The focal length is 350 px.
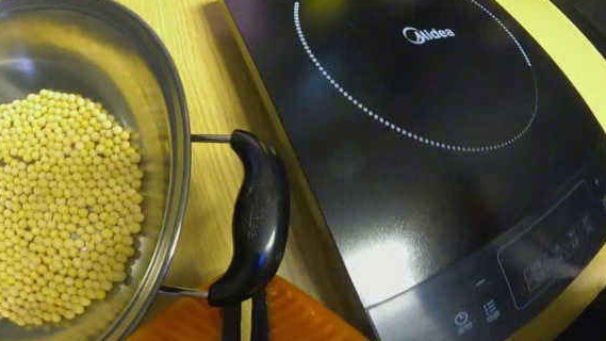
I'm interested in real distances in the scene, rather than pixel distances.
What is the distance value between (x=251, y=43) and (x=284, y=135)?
71mm

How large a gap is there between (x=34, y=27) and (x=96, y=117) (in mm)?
89

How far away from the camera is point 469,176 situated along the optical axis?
0.179 metres

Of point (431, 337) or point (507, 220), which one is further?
point (507, 220)

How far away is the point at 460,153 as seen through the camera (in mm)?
184

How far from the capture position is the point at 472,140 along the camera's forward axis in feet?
0.621

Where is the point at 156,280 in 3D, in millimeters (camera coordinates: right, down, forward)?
(-50, 47, 108)

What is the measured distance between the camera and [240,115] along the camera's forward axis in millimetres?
225

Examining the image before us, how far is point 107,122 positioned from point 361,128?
15.3cm

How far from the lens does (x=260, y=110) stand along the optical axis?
0.229m

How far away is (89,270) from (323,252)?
132mm

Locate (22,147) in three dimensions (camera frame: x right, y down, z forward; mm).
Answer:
(-182, -10, 169)

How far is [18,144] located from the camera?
0.552ft

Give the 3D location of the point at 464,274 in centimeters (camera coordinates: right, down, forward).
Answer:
(8.6, 6.3, 15.7)

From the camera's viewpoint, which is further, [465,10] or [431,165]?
[465,10]

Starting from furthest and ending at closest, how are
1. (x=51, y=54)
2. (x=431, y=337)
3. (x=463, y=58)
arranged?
(x=463, y=58), (x=51, y=54), (x=431, y=337)

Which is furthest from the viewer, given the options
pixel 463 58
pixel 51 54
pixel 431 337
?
pixel 463 58

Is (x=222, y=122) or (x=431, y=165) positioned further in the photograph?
(x=222, y=122)

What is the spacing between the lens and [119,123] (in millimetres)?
186

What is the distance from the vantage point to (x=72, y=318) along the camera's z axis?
0.458 ft

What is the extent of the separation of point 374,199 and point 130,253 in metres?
0.131

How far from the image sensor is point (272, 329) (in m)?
0.100

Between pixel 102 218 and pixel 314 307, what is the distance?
0.130 meters
